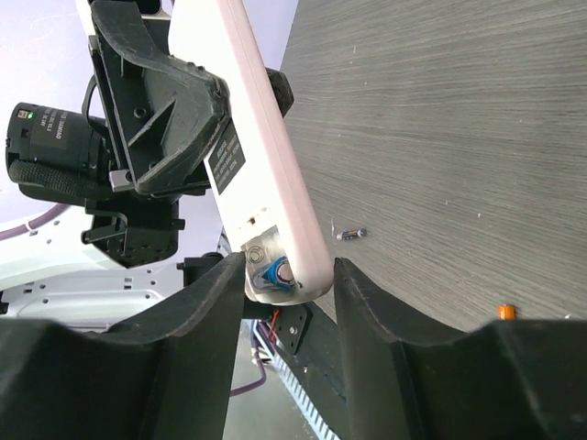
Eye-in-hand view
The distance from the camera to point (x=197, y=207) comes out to 77.7 centimetres.
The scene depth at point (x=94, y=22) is 18.0 centimetres.
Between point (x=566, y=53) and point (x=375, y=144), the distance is 19.2 centimetres.
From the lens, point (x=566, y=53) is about 25.3 centimetres away.
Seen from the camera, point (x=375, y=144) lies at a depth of 41.4 centimetres.
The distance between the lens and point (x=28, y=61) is 57.2 centimetres.
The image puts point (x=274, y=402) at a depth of 50.9 centimetres.
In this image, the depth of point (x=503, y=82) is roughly 29.1 centimetres.
